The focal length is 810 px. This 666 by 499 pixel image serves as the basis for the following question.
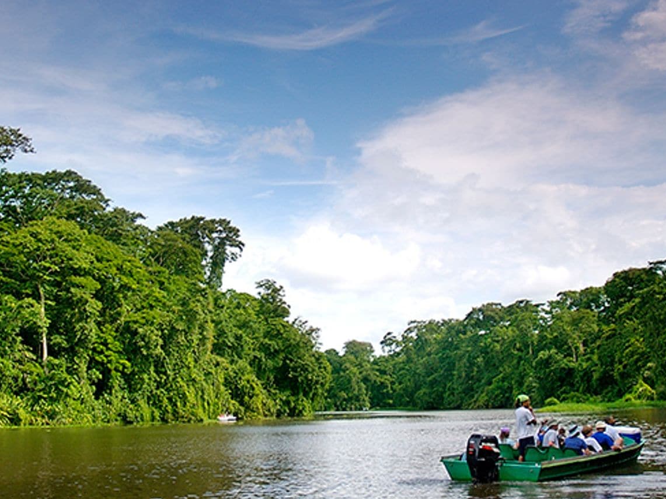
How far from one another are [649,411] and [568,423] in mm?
18694

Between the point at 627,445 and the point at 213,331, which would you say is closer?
the point at 627,445

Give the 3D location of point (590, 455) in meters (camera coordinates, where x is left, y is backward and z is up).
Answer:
(-5.86, -18.62, -4.70)

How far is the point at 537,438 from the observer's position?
61.6 ft

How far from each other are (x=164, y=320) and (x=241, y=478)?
37636mm

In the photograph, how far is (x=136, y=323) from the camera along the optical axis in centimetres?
5479

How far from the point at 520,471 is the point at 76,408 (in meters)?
37.2

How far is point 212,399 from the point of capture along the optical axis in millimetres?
60612

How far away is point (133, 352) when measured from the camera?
180 feet

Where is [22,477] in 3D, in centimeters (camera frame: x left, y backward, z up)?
(733, -1904, -539)

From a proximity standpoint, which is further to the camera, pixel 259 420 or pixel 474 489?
pixel 259 420

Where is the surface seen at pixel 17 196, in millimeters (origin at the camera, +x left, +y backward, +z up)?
(24994, -63446, 4185)

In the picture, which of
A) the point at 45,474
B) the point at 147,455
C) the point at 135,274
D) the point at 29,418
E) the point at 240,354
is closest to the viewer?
the point at 45,474

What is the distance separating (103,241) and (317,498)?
44196 millimetres

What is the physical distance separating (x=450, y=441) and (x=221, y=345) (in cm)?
3810

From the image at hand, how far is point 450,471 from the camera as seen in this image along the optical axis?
58.4 feet

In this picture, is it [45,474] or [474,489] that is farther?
[45,474]

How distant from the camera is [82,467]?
2184cm

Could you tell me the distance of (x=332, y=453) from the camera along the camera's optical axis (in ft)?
92.4

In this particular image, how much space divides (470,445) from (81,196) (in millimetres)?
62520

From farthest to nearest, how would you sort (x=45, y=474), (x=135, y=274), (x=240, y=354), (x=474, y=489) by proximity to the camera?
(x=240, y=354) → (x=135, y=274) → (x=45, y=474) → (x=474, y=489)

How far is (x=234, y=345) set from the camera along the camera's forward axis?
70.4 meters

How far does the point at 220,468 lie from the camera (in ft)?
72.3
